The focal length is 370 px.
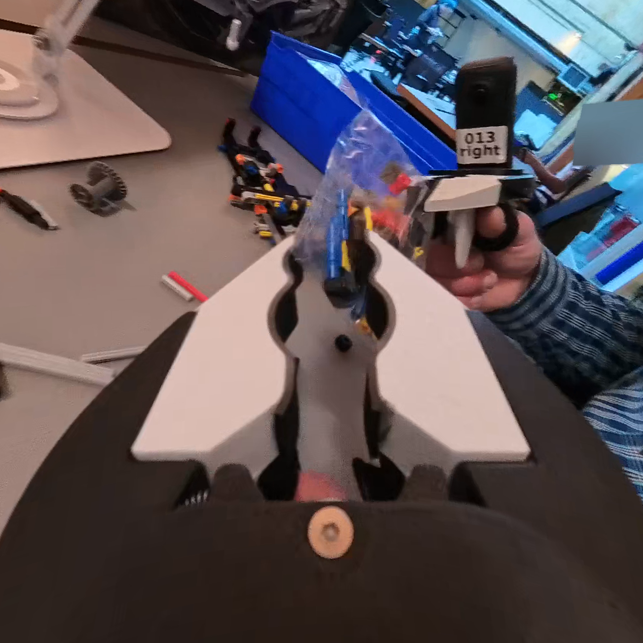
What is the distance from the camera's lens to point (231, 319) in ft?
0.305

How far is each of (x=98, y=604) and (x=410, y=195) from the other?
17.5 centimetres

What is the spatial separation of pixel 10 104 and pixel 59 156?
51 millimetres

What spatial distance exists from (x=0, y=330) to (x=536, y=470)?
0.220 meters

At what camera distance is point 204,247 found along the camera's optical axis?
0.935ft

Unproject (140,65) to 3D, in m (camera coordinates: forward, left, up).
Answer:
(0.408, 0.214, 0.306)

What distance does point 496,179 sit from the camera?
0.699ft

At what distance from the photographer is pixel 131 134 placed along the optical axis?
316 mm

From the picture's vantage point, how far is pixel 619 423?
27.4 cm

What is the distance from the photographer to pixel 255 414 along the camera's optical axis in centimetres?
7.2

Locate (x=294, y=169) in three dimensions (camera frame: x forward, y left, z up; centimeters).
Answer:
(45.8, 3.4, 20.1)

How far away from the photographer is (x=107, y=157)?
287mm

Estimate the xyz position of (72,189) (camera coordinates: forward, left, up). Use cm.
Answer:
(23.7, 16.1, 8.8)

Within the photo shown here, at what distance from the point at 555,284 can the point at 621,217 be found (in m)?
5.308

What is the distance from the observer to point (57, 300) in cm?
20.3

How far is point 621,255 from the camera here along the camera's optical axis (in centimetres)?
378.1

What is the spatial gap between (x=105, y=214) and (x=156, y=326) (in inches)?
3.78
